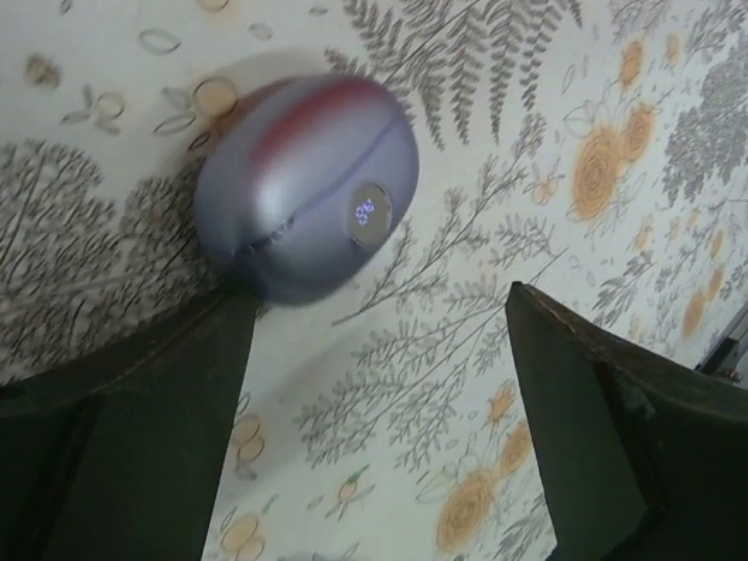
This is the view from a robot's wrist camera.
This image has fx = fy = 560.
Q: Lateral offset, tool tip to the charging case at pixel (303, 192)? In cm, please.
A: Left by 1.6 centimetres.
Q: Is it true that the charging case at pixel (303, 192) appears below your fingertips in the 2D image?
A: No.
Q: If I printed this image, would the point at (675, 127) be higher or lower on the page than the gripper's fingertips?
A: Higher.
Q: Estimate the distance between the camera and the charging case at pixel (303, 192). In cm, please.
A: 12.1 centimetres.
